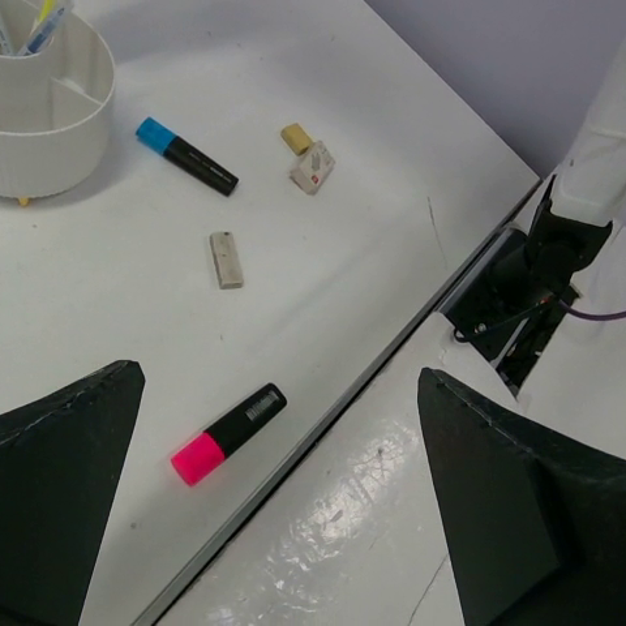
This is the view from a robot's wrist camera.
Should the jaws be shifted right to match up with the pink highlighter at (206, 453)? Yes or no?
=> no
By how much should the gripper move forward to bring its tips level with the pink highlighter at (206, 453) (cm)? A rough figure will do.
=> Roughly 8 centimeters.
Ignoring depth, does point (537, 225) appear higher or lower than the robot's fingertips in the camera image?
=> Higher.
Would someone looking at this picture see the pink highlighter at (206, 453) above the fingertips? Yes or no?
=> No.
